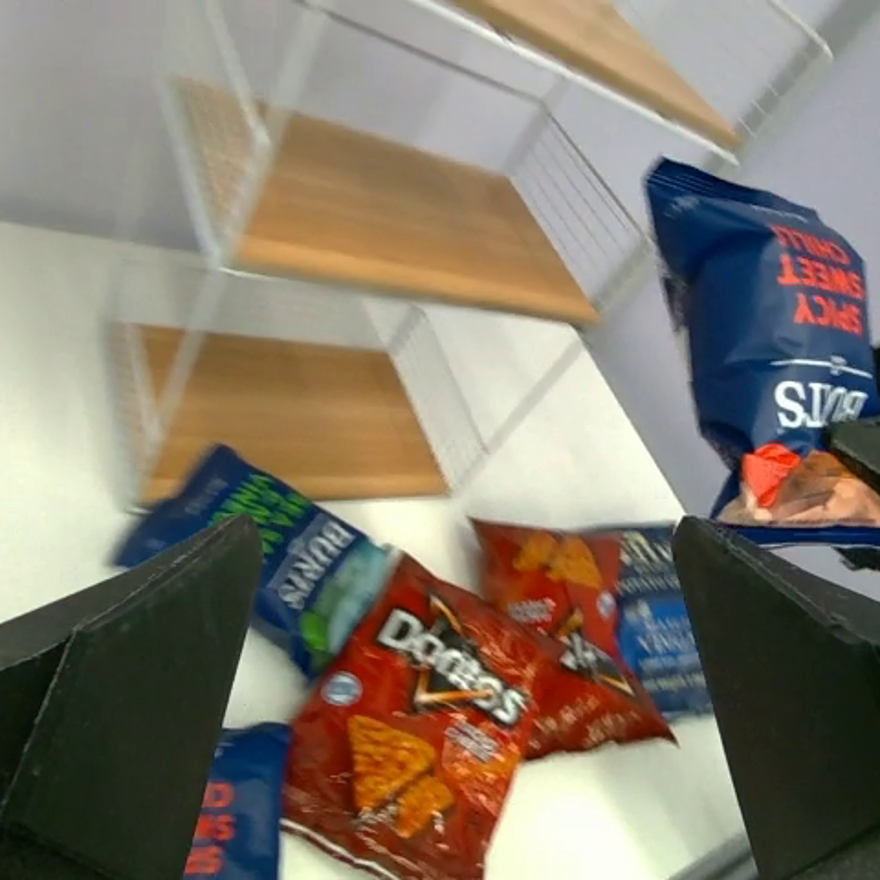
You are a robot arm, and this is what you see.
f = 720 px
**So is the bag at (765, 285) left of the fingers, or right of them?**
right

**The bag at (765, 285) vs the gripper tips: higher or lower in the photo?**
higher

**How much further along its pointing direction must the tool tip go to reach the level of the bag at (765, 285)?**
about 16.2cm

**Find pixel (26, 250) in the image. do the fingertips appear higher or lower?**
lower

